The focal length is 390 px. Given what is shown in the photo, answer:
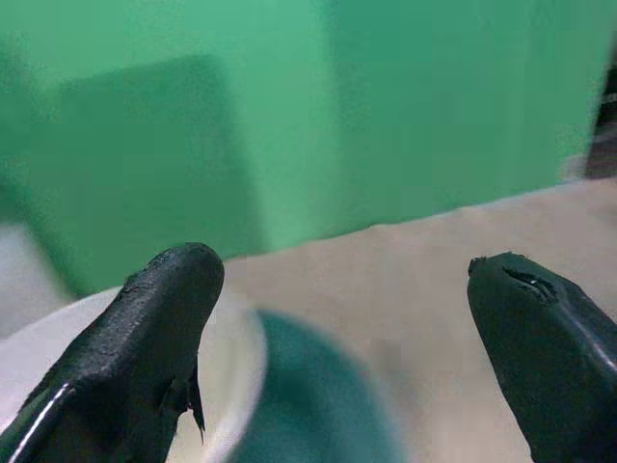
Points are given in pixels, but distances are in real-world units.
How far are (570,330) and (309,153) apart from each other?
1.040ft

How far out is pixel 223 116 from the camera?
0.332 metres

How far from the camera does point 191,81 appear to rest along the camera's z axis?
1.024ft

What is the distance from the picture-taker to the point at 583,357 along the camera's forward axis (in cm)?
6.1

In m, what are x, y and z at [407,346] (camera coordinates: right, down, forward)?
(0.066, 0.080, 0.271)

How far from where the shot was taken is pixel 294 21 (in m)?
0.307

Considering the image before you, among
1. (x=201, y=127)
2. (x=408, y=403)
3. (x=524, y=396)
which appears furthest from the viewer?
(x=201, y=127)

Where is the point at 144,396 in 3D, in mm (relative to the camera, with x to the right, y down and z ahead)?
(-27, 27, 63)

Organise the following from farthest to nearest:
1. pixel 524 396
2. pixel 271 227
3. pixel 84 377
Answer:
pixel 271 227
pixel 524 396
pixel 84 377

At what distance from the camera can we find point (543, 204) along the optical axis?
0.390m

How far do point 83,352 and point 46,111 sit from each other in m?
0.315

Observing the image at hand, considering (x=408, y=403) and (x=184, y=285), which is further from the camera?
(x=408, y=403)

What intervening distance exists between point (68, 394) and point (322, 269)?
0.306 metres

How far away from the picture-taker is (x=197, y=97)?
320 millimetres

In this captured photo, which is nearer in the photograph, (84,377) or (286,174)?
(84,377)

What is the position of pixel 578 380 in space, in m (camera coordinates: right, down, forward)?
(0.043, 0.024, 0.062)

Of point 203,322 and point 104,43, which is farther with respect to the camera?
point 104,43

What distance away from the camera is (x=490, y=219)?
379 mm

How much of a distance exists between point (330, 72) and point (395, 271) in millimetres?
178

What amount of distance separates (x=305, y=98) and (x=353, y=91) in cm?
4.3

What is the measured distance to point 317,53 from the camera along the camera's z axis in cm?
32.3

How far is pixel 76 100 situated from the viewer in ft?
0.988

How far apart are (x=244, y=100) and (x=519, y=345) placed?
0.301 meters
